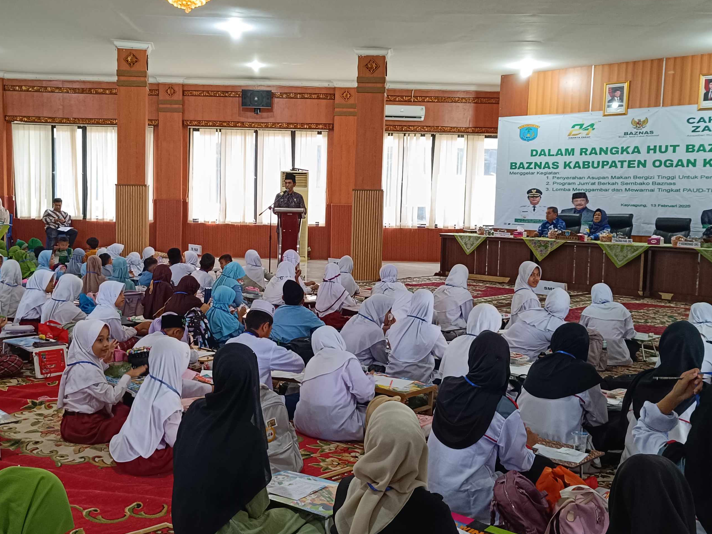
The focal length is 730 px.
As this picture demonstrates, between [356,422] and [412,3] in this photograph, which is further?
[412,3]

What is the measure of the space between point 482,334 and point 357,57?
30.6 feet

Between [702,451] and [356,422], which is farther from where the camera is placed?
[356,422]

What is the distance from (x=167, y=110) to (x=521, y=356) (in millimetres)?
11110

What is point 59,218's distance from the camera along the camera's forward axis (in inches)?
541

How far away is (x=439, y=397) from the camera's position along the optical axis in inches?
126

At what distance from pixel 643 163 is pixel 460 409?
10268mm

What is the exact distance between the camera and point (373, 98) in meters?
11.1

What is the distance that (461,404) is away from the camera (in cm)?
314

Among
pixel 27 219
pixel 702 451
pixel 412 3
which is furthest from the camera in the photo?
pixel 27 219

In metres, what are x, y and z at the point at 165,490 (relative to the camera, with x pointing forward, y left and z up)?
(3.72, 0.99, -1.16)

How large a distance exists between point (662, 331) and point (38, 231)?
1192 cm

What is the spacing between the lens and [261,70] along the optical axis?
45.0 feet

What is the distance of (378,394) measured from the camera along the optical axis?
4705mm

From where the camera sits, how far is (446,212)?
15.2m

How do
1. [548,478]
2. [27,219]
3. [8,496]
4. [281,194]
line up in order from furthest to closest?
[27,219] → [281,194] → [548,478] → [8,496]

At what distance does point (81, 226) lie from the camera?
1481 cm

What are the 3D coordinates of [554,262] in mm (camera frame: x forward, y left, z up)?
(11809, -3142, 76)

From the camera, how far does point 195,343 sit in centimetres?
632

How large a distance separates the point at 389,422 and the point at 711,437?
1.06 m

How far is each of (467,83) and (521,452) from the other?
40.4 feet

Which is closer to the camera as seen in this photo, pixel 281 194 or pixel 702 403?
pixel 702 403

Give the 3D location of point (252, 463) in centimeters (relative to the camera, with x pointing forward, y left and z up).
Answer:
(278, 40, -76)
